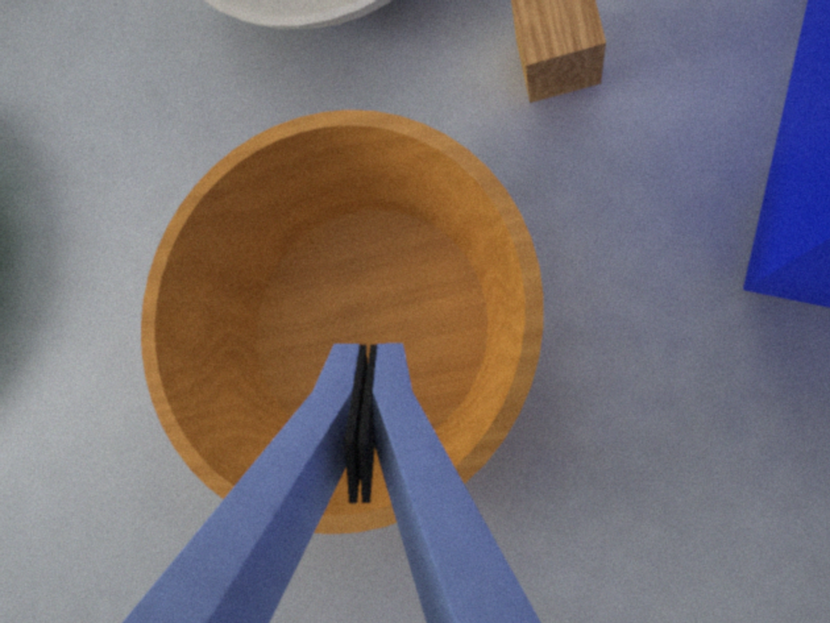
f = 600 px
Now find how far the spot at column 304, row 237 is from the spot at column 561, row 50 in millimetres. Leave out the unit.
99
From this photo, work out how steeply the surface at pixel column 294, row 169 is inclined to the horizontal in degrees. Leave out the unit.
70
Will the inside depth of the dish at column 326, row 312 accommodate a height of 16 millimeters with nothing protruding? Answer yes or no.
Yes
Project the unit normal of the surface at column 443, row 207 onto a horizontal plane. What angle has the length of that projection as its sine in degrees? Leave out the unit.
67
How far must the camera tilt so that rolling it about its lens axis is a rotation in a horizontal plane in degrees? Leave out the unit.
16
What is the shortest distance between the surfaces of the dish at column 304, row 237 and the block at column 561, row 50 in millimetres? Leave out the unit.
35
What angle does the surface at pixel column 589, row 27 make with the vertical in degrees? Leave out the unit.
90
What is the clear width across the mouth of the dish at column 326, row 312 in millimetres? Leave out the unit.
106
